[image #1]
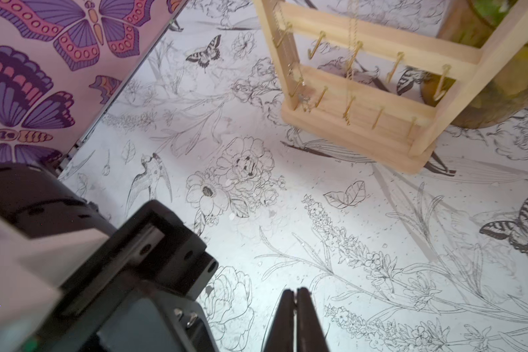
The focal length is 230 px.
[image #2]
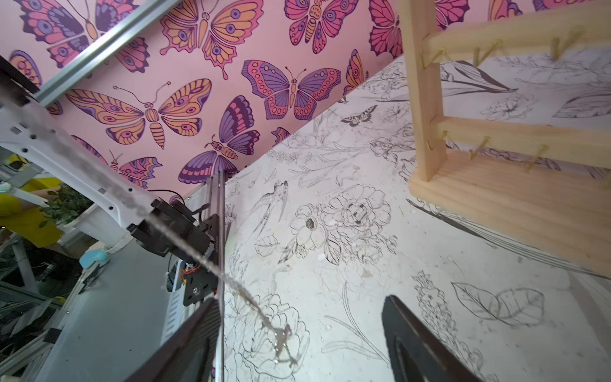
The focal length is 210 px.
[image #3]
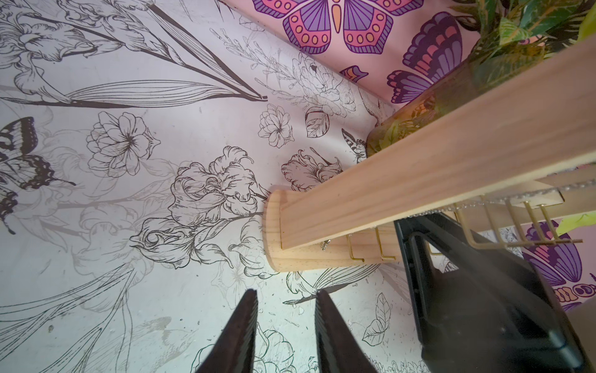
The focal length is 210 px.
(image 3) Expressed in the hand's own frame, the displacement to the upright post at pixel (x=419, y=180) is 0.070m right, 0.039m up and 0.038m forward.
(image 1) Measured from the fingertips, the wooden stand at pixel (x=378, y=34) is 0.217m away.
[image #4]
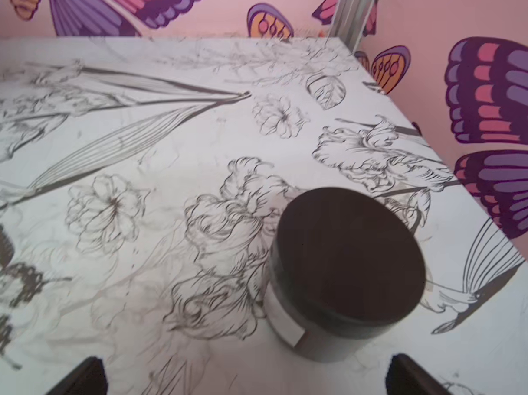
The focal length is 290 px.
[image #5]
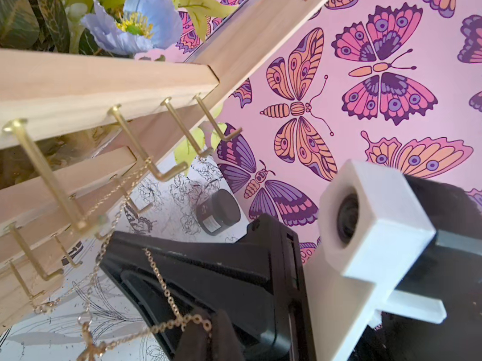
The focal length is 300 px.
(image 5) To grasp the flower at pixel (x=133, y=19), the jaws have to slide left.
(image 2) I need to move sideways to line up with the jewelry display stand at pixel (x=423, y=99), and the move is 0.133m right.
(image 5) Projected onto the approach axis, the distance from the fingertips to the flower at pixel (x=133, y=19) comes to 0.168m.
